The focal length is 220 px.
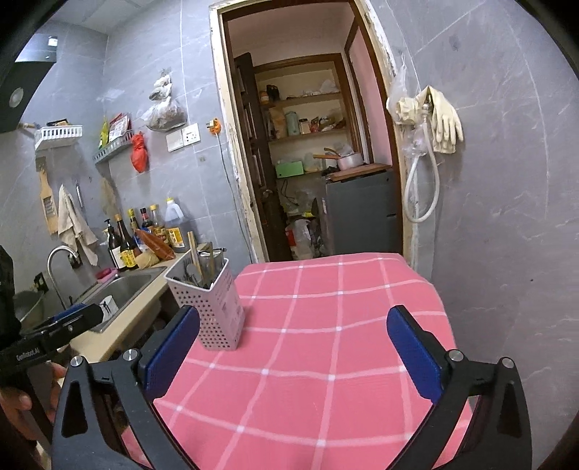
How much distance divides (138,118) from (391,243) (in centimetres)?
162.8

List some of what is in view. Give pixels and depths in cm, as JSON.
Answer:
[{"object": "chopsticks", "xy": [194, 253], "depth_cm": 40.4}]

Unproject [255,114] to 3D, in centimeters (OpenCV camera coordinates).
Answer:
(-27.0, -99.3, 149.3)

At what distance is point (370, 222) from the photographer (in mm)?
1287

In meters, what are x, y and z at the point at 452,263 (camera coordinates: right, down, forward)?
(0.670, 0.082, 0.748)

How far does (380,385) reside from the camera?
238mm

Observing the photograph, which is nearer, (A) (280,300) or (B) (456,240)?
(A) (280,300)

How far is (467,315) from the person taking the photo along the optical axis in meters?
0.626

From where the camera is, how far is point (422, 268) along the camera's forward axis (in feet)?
3.136

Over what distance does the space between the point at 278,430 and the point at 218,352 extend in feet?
0.657

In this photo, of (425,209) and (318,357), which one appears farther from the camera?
(425,209)

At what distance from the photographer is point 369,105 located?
1454 mm

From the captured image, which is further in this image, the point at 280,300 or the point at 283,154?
the point at 283,154

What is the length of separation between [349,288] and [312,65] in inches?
85.43

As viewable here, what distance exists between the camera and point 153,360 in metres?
0.062

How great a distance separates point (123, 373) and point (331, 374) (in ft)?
0.971

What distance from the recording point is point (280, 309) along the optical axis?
45.9 centimetres

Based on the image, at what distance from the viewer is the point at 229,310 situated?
0.377 metres
